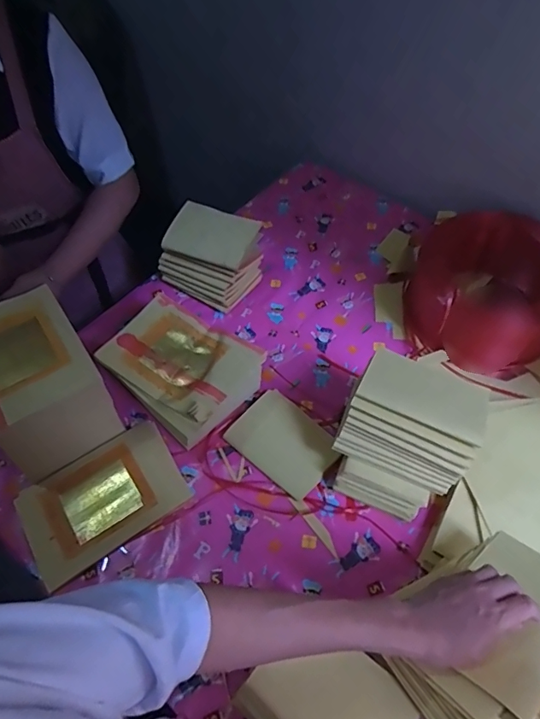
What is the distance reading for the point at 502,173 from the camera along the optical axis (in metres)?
1.04

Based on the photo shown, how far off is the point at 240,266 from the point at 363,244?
28.3 centimetres

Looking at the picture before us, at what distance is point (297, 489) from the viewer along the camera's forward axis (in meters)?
0.73

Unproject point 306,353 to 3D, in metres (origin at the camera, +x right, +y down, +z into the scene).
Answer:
(0.066, -0.010, 0.867)

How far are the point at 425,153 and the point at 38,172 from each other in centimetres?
78.2

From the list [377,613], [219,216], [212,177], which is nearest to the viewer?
[377,613]

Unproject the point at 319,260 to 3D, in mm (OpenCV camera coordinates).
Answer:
(101, -200, 970)

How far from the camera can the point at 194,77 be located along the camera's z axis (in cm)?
134.4

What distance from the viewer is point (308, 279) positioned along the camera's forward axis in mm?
945

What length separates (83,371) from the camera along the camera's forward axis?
0.69 metres

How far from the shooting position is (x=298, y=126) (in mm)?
1669

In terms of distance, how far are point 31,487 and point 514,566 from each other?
69.0cm

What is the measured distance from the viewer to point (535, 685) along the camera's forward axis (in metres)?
0.42

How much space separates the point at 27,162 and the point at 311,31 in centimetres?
94.8

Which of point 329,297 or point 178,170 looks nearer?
point 329,297

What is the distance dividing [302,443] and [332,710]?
34.2 centimetres

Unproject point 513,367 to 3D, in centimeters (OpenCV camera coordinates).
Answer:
(41.3, 1.4, 81.3)

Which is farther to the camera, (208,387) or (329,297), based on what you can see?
(329,297)

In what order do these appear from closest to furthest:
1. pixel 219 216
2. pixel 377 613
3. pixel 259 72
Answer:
1. pixel 377 613
2. pixel 219 216
3. pixel 259 72

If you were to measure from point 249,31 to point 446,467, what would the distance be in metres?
1.26

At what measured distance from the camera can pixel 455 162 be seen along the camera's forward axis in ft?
3.45

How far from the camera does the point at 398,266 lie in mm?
927
